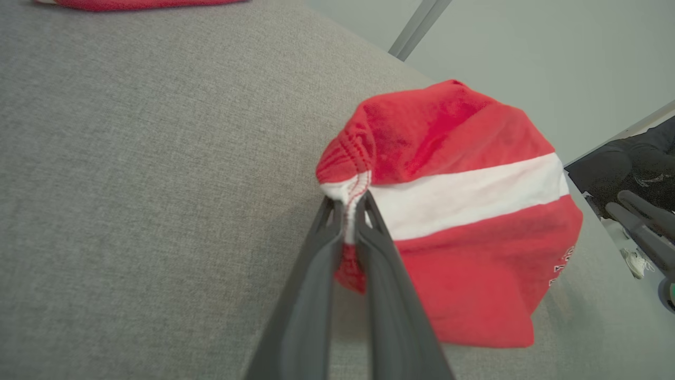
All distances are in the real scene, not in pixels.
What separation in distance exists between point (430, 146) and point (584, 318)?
31.1 cm

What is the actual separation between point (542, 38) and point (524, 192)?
783mm

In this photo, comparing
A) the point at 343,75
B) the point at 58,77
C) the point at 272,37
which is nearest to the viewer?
the point at 58,77

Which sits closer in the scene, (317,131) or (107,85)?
(107,85)

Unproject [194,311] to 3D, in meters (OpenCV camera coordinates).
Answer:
(-0.062, 0.057, 0.111)

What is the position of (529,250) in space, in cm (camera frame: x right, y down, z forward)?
(12.2, 4.4, 15.8)

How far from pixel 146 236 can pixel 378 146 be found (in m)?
0.11

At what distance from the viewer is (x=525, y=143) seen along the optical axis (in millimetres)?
162

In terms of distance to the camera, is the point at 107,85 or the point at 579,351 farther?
the point at 579,351

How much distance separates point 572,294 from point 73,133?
44.1 cm

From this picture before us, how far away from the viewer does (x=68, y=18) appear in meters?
0.14

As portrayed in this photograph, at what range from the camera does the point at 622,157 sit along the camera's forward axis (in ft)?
3.77

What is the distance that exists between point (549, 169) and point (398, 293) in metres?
0.17

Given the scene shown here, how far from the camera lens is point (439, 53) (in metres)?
0.70

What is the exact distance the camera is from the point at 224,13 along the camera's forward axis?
0.22m

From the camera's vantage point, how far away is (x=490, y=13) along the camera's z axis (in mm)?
620

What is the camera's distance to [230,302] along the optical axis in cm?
11.9

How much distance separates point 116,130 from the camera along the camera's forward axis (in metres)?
0.13

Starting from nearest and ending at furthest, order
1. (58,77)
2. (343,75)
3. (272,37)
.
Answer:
(58,77) → (272,37) → (343,75)

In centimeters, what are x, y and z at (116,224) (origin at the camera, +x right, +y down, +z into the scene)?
(-9.6, 1.8, 10.9)

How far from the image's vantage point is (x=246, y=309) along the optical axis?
0.12 metres

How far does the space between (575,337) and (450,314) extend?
22.9 cm

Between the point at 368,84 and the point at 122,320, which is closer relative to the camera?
the point at 122,320
